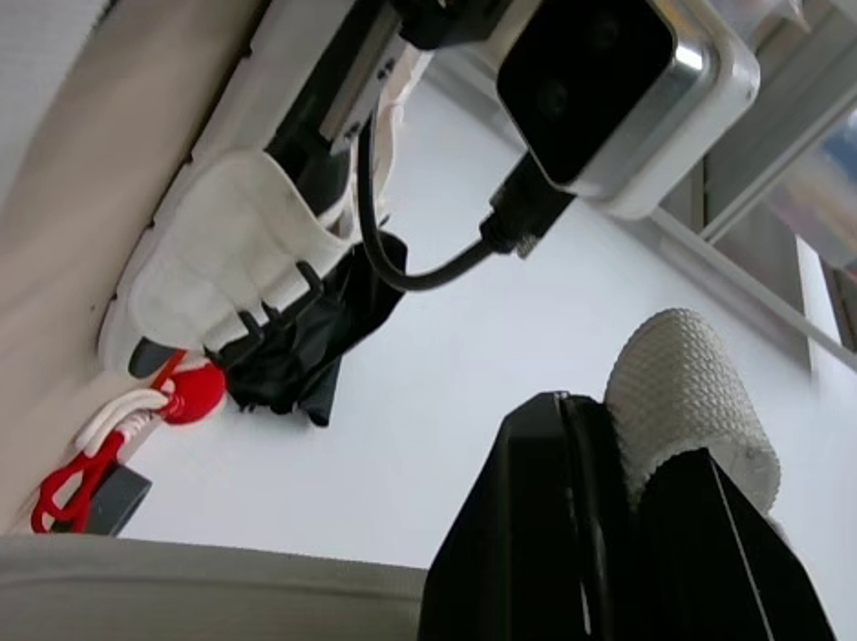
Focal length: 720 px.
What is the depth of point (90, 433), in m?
0.451
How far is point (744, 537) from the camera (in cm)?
6.7
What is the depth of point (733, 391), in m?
0.082
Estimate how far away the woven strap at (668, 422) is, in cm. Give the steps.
Real size ≈ 1.5 cm
Edge pixels: (618, 436), (749, 402)
Apparent size = √((749 − 618)² + (436 − 402)²) = 135 px
Depth = focal length × real size / apparent size = 720 × 1.5 / 135 = 8.0 cm
